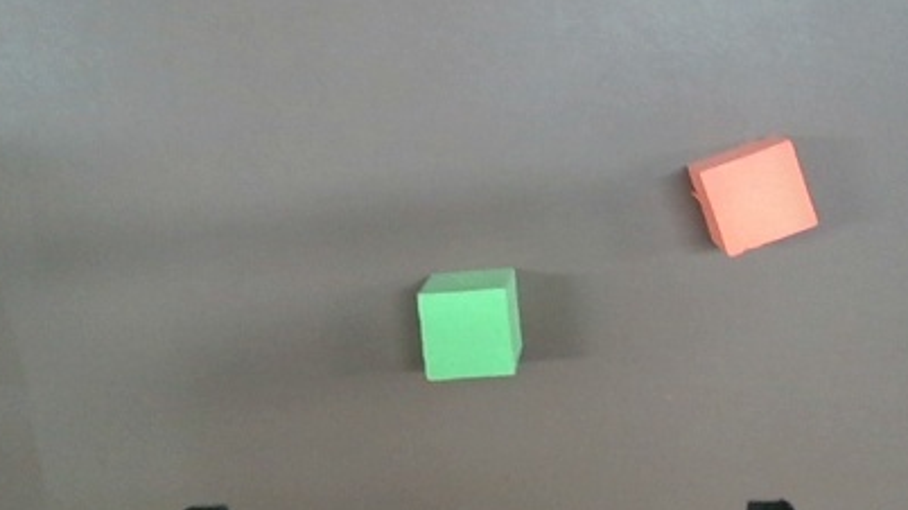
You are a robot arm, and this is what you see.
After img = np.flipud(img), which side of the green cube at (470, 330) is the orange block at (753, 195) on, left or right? Right.
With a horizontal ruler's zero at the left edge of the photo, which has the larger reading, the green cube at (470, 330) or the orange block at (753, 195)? The orange block.
